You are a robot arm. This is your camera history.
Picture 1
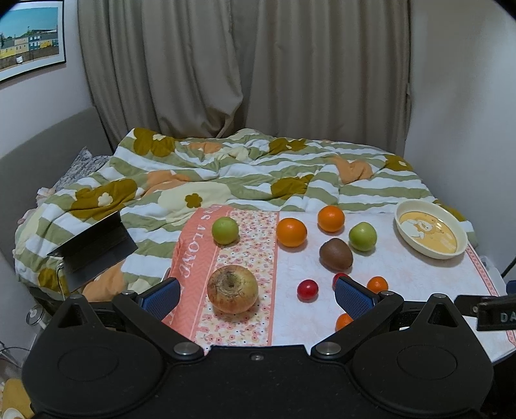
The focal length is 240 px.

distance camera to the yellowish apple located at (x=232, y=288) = 13 inches
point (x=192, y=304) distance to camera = 14 inches
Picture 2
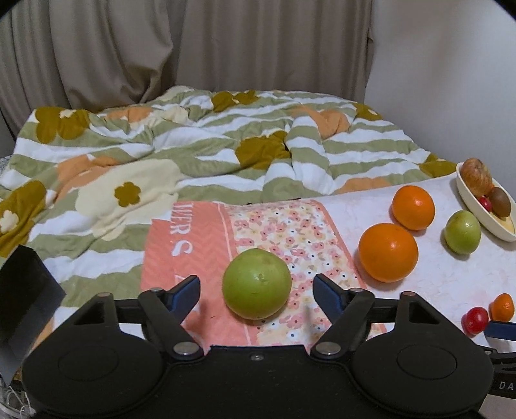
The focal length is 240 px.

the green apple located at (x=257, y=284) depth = 6 inches
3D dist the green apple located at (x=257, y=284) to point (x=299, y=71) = 55 inches
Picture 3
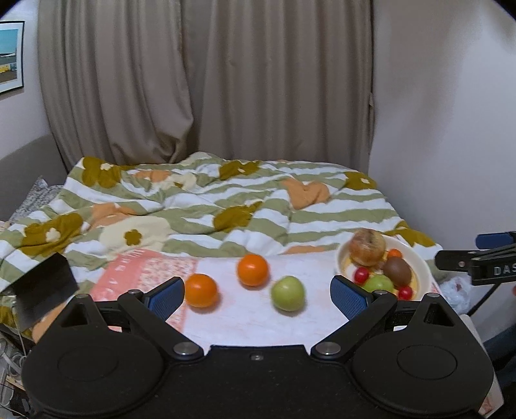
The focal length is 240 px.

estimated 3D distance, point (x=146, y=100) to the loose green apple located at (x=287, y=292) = 52 inches
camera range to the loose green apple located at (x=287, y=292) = 14 inches
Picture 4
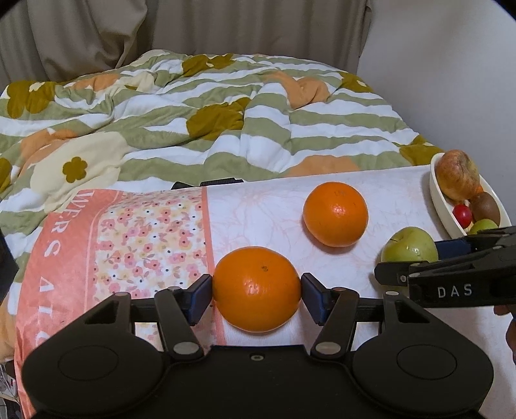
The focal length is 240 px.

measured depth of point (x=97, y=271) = 7 inches
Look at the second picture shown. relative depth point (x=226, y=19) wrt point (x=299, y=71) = -12 inches
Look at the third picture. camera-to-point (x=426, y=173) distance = 34 inches
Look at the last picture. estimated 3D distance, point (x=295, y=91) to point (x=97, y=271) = 29 inches
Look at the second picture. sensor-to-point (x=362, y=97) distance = 48 inches
